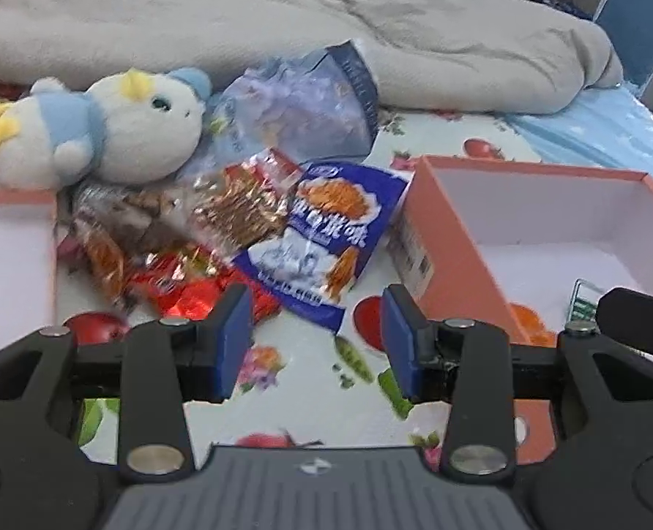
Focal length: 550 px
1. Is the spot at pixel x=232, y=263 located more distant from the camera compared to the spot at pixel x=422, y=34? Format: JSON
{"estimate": false}
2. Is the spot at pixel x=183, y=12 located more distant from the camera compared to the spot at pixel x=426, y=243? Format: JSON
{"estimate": true}
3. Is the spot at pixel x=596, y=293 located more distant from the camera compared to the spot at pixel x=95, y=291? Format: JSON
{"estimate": true}
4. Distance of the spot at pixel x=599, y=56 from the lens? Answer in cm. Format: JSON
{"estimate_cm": 97.2}
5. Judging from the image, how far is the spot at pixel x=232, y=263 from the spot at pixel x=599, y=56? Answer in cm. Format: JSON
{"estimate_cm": 90.8}
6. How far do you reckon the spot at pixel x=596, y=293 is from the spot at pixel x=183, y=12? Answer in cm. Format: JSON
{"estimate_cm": 65.4}
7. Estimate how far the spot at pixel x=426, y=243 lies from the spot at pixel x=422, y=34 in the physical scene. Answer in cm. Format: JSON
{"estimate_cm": 54.1}
